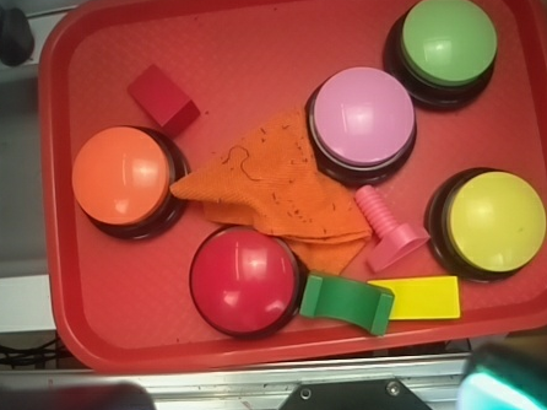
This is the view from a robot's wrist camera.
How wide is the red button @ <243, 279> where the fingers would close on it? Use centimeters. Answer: The red button @ <243, 279>: about 7.9 centimeters.
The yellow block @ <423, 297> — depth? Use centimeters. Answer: 29.2 centimeters from the camera.
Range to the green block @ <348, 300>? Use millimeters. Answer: 279 millimeters, roughly.
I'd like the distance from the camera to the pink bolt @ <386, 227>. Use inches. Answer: Roughly 11.2 inches from the viewpoint.
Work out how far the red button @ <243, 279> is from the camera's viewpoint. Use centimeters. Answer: Estimated at 27.0 centimeters.
